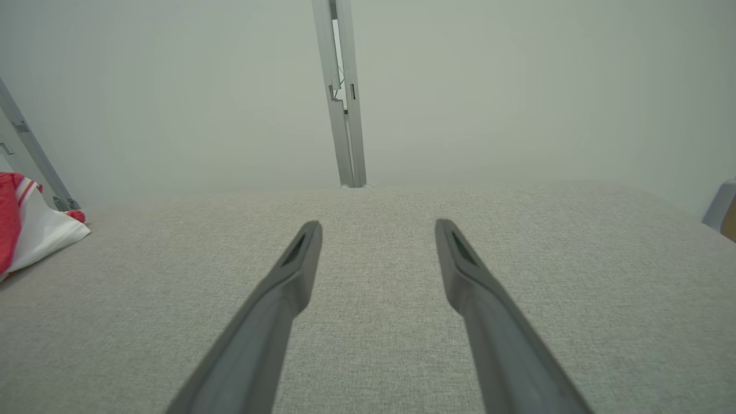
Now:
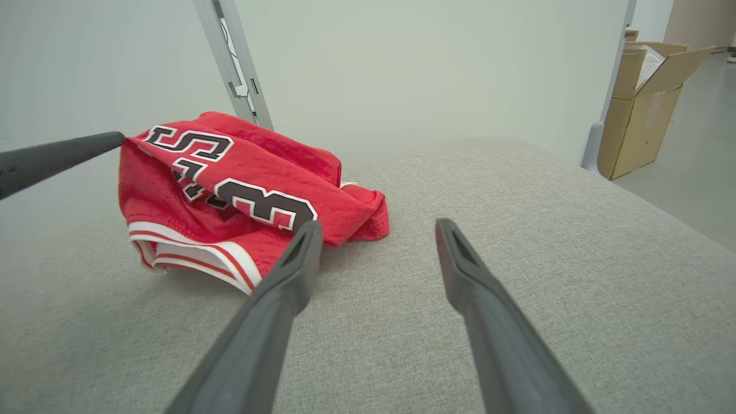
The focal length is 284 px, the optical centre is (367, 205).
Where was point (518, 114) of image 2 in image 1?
[638, 156]
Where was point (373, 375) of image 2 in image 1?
out of view
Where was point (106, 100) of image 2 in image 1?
[214, 87]
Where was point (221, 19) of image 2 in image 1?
[333, 20]
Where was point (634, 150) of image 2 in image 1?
out of view
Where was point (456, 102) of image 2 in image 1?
[567, 133]
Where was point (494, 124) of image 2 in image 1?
[606, 164]
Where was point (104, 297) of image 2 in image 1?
[194, 294]
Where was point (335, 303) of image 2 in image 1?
[448, 375]
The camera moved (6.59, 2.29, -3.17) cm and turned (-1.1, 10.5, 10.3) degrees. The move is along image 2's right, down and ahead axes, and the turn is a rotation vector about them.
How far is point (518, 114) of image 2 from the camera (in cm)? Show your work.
Match in image 1: (638, 156)
Lens distortion: too large to triangulate
Depth ≈ 80.1 cm
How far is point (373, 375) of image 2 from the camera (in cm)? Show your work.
Match in image 1: out of view, so can't triangulate
Depth ≈ 19.0 cm
